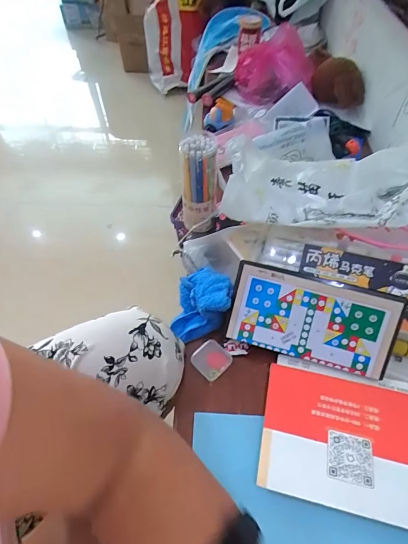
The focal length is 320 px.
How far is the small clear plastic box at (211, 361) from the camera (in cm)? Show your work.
Endpoints: (198, 347), (223, 372)
Physical size ~ 4.9 cm
Apparent size = sqrt((223 - 198)**2 + (372 - 347)**2) = 35 px
Distance = focal length * physical size / apparent size = 320 * 4.9 / 35 = 44.8 cm
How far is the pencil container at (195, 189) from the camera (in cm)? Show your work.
Endpoints: (198, 134), (201, 232)
Physical size ~ 16.1 cm
Apparent size = sqrt((201 - 198)**2 + (232 - 134)**2) = 98 px
Distance = focal length * physical size / apparent size = 320 * 16.1 / 98 = 52.6 cm
